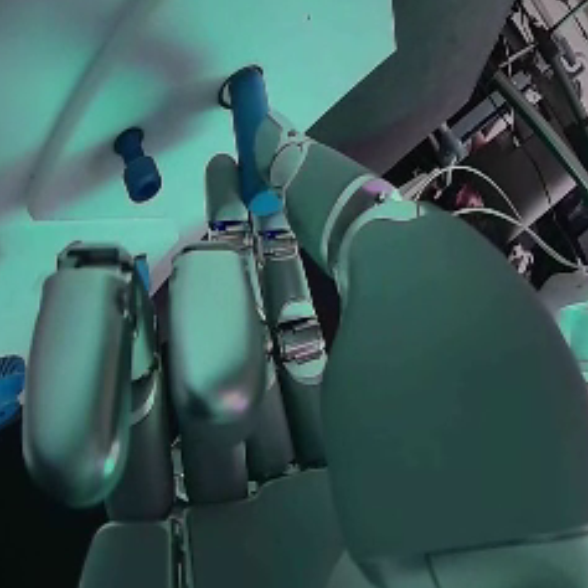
For the log: distance between the spot at (368, 73) and the spot at (281, 83)? Use centimeters.
Close to 9.3 cm.

Please tell me the depth of the spot at (465, 70) as seen from the camera. Use centimeters.
Its depth is about 35.0 cm.

Distance of the blue peg seen at (137, 162) from the lens? Use centimeters.
11.3 cm or so.

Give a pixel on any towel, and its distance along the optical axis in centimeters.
This photo doesn't show any towel.

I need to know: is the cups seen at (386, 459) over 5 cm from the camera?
I can't spot any cups.

